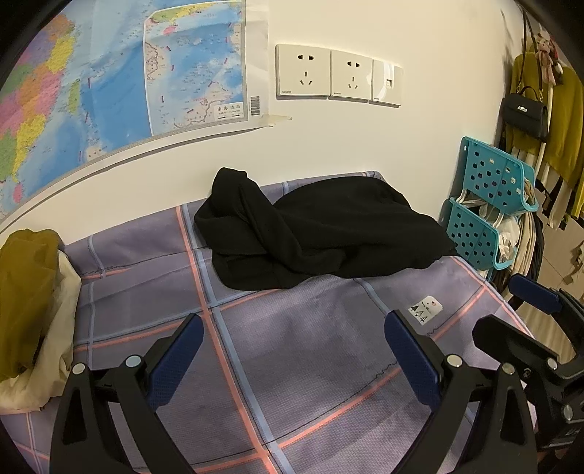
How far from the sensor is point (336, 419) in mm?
142

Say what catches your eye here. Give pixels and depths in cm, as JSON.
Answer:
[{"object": "purple checked bed", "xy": [310, 365], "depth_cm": 18.1}]

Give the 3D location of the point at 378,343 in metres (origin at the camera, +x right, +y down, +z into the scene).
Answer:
(0.085, 0.088, 0.194)

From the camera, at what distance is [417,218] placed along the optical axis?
0.314 metres

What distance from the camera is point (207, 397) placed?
0.502ft

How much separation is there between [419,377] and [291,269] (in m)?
0.187

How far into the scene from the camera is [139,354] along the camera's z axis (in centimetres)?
17.5

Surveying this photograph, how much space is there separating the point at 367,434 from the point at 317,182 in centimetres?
35.2

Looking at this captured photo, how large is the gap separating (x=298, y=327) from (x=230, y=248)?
0.119m

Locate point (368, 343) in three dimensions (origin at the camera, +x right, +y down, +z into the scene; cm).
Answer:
(7.5, 8.7, 19.5)

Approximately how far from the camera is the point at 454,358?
0.064m

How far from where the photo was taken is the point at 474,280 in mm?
241

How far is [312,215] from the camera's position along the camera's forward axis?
29.7cm

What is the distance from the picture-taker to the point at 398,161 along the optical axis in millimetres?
424

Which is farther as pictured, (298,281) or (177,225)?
(177,225)

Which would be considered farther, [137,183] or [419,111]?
[419,111]

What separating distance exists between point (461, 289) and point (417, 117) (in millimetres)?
371

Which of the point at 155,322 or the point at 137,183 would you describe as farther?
the point at 137,183
